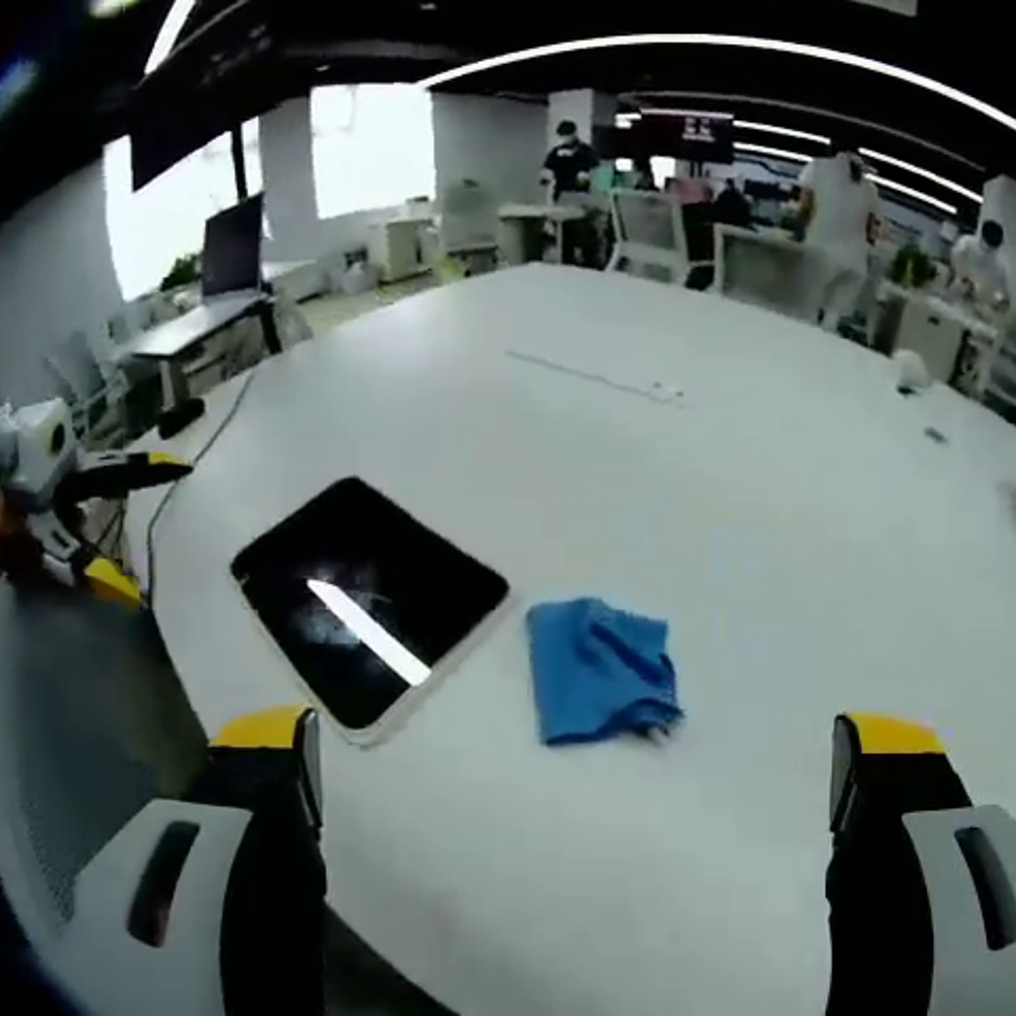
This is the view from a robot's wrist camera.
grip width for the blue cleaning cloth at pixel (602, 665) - 8.2 cm.
